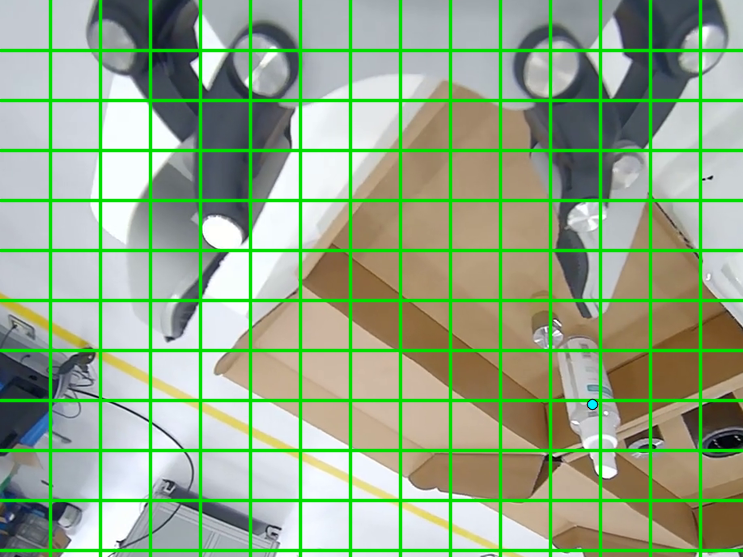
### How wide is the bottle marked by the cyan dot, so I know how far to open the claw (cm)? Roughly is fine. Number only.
4

